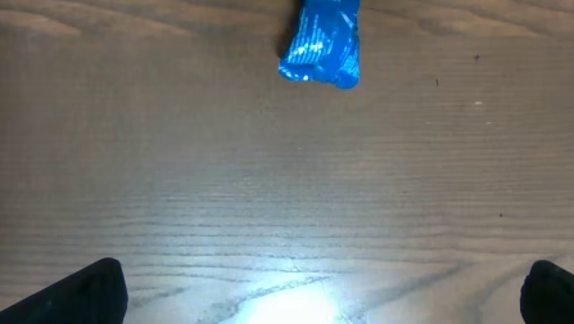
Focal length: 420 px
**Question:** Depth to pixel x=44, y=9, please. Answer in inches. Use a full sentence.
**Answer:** Looking through the camera, pixel x=44, y=9 is about 11.4in away.

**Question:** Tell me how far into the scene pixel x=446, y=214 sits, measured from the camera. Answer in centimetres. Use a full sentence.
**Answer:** Along the camera's viewing axis, pixel x=446, y=214 is 32.1cm out.

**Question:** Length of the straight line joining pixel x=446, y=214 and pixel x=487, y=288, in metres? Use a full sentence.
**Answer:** The direct distance between pixel x=446, y=214 and pixel x=487, y=288 works out to 0.072m.

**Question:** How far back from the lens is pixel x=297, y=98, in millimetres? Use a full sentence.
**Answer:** The camera sees pixel x=297, y=98 at a depth of 305mm.

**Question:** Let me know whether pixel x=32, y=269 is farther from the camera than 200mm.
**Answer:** yes

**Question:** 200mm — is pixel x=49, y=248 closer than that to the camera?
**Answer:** no

